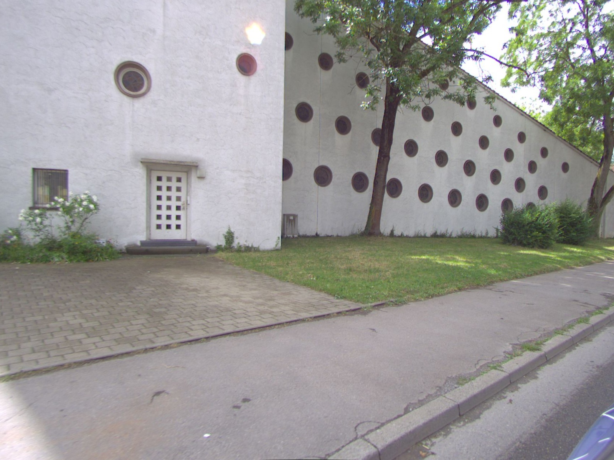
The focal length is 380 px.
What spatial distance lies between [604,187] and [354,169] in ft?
49.5

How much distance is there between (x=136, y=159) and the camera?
11000 mm

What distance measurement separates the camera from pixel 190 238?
11.8 m

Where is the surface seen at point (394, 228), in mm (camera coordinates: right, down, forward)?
(4532, -90, 19673)

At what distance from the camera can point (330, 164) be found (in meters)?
18.2

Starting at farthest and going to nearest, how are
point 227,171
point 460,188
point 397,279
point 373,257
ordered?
point 460,188 > point 227,171 > point 373,257 > point 397,279

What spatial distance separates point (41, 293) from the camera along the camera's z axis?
588 cm

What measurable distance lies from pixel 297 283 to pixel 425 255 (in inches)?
217

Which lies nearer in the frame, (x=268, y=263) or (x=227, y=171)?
(x=268, y=263)

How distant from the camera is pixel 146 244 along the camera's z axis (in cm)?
1111

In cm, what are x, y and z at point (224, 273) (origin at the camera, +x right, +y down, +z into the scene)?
(-180, 91, 831)

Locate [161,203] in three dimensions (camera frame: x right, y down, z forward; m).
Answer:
(-4.43, -0.77, 11.63)

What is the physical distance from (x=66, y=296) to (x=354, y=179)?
14.7m

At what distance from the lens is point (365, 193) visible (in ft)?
62.2

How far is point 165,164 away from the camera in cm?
1131

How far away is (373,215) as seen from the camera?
17063mm

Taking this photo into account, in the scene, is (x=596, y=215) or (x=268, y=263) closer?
(x=268, y=263)

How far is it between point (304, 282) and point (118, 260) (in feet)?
16.4

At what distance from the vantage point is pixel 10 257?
880 cm

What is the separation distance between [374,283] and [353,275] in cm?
118

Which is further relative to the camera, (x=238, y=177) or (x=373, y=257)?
(x=238, y=177)

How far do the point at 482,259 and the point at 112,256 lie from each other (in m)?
10.6

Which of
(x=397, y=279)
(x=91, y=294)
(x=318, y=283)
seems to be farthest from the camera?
(x=397, y=279)
